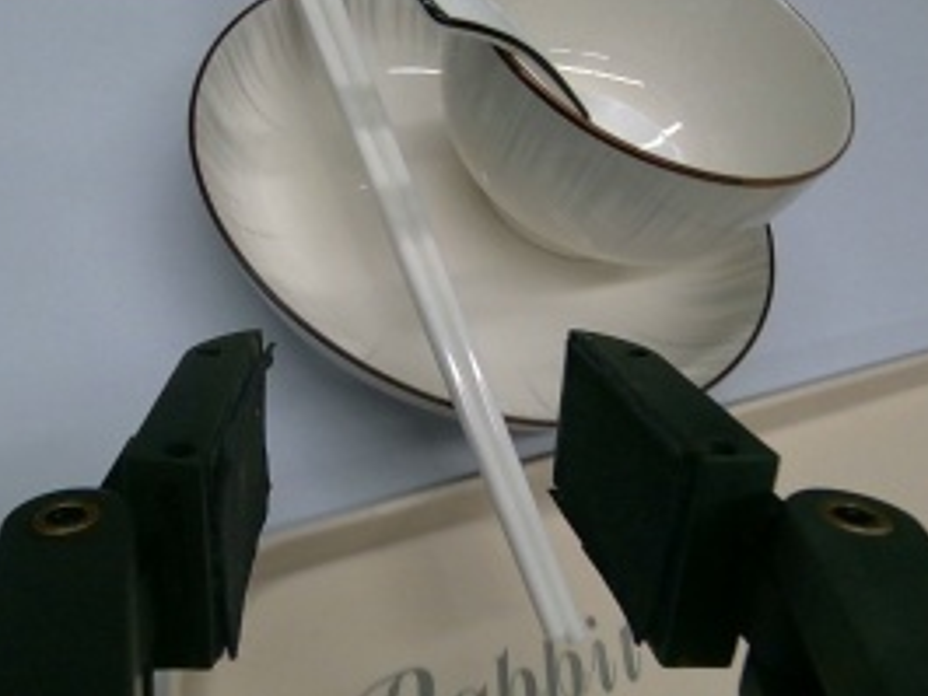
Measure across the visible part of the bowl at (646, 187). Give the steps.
True size: about 10.9 cm
Opposite edges: (446, 118), (852, 118)
Size in the image = 852 - 446 = 406 px
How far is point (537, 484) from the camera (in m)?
0.201
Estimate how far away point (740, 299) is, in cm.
22.9
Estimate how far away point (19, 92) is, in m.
0.240
